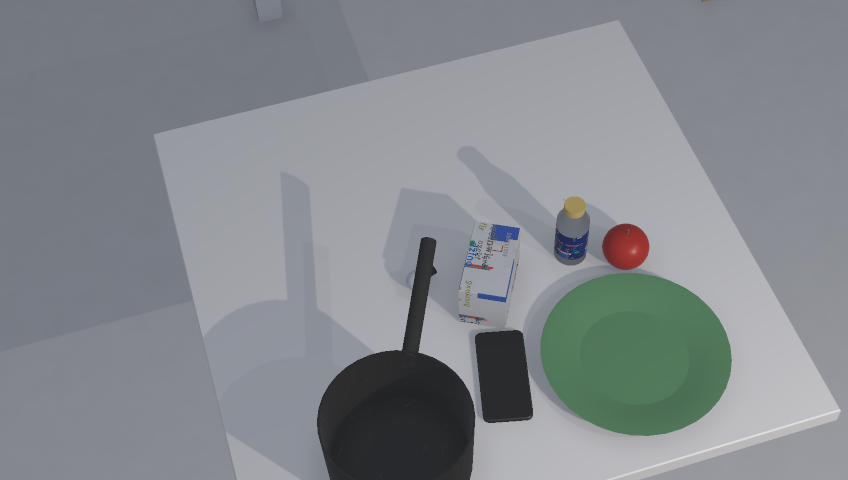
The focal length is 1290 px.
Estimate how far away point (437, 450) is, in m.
1.717
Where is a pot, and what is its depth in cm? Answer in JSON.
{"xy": [399, 408], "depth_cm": 175.7}
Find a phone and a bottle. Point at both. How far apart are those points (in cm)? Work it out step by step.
Phone: at (503, 376), depth: about 177.6 cm
Bottle: at (572, 232), depth: about 182.8 cm
Offset in the image plane: about 22.3 cm
Depth offset = 182.8 - 177.6 = 5.2 cm
Distance = sqrt(offset in the image plane^2 + depth offset^2) = sqrt(22.3^2 + 5.2^2) = 22.9 cm
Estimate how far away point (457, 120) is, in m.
2.067
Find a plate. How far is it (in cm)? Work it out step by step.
Location: (636, 354)
Edge pixels: (541, 354), (730, 354)
Size in pixels = 730 - 541 = 189 px
Actual size: about 26.0 cm
Depth = focal length * actual size / size in pixels = 1290 * 26.0 / 189 = 177.5 cm
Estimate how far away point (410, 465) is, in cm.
170.6
